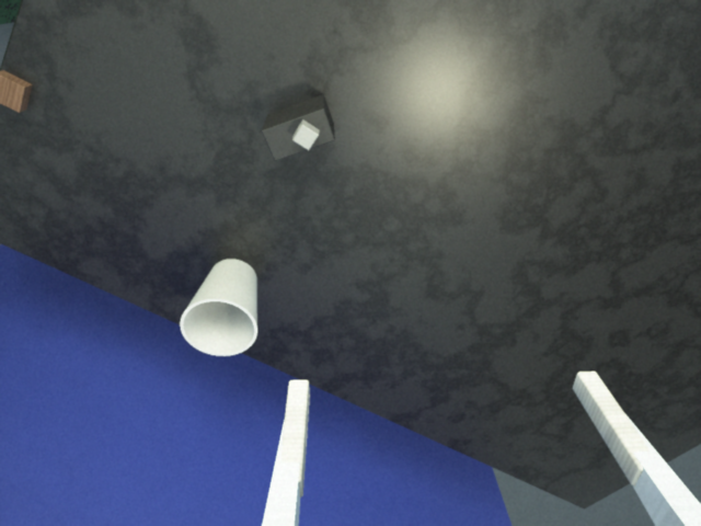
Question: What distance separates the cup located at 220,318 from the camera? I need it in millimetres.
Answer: 536 millimetres or so.

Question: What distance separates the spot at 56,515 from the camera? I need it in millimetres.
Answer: 523 millimetres or so.

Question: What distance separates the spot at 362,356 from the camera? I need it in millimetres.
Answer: 645 millimetres or so.

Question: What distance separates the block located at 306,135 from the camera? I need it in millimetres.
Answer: 390 millimetres or so.

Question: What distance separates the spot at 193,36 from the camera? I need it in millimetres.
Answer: 409 millimetres or so.

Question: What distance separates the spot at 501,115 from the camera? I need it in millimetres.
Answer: 463 millimetres or so.

